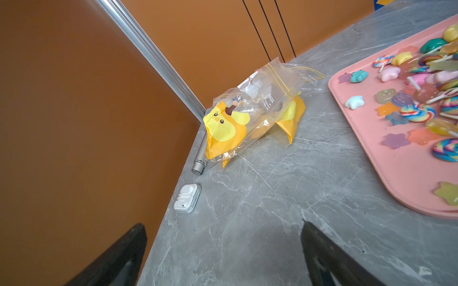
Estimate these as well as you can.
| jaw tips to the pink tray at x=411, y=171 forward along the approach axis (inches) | 2.8 |
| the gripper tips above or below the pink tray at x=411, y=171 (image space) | below |
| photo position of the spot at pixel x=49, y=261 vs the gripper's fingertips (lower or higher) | lower |
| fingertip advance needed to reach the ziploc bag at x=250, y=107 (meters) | 0.243 |
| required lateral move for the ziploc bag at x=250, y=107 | right |
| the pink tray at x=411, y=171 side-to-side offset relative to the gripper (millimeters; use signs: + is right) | +193 |
